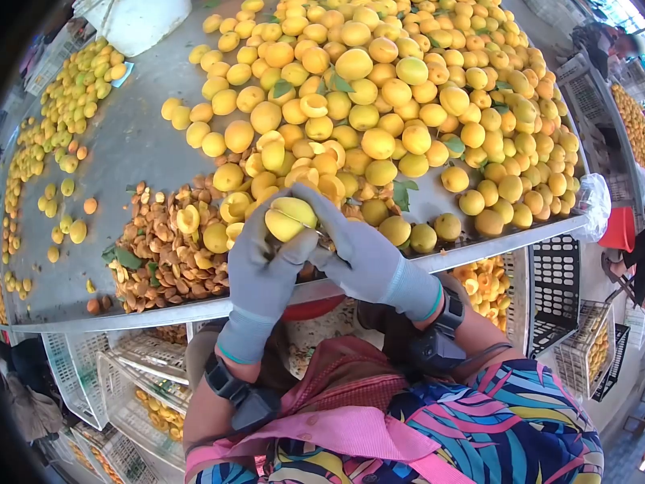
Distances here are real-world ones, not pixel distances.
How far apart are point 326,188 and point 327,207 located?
0.382ft

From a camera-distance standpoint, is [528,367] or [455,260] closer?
[528,367]

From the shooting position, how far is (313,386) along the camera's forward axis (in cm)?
35.7

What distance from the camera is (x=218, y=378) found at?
0.217m

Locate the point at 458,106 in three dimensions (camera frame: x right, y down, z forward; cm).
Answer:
(20.6, -21.8, 30.6)

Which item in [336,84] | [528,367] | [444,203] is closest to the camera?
[528,367]

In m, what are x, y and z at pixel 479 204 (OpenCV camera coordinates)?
(0.257, -0.065, 0.348)

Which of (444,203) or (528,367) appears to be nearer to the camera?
(528,367)

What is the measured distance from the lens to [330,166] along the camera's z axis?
351 mm

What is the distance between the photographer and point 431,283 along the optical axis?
239mm

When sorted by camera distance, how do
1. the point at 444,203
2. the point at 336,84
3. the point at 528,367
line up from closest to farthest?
the point at 528,367 < the point at 336,84 < the point at 444,203

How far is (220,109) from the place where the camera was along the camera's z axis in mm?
351

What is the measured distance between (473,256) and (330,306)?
33.7 centimetres

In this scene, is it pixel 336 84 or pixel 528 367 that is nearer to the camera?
pixel 528 367

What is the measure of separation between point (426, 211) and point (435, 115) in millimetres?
170

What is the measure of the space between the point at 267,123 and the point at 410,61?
23.4 centimetres

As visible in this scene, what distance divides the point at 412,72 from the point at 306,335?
0.755 meters

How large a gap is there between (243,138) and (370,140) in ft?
0.632

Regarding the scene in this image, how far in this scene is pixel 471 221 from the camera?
1.252 feet

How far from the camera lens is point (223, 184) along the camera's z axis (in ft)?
1.152

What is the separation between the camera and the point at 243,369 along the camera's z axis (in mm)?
225

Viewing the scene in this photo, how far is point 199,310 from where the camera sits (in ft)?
1.029

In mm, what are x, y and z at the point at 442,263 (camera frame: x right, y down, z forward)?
(172, 30, 327)
